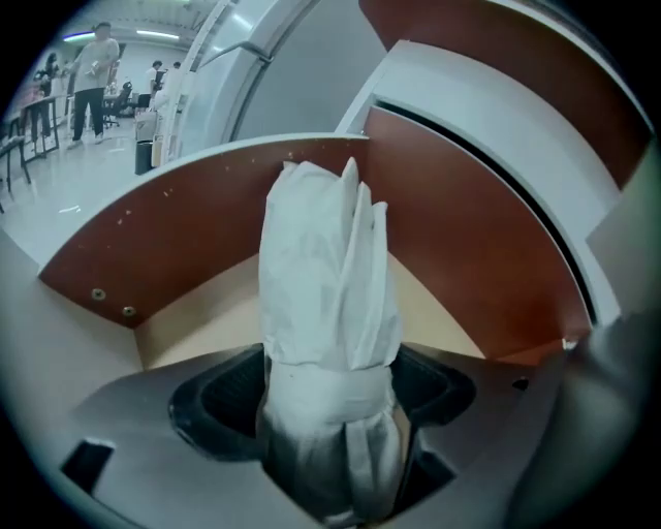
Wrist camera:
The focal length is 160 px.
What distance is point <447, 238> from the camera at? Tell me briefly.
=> Somewhere near 14.1 centimetres.
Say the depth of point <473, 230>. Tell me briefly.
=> About 11.8 centimetres.
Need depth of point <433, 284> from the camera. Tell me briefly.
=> It's roughly 17.4 centimetres from the lens.
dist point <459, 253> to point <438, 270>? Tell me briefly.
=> Roughly 3.2 centimetres.
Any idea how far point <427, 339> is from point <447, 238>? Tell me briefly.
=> Best guess: 11.5 centimetres.
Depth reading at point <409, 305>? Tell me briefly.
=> I'd estimate 16.9 centimetres.
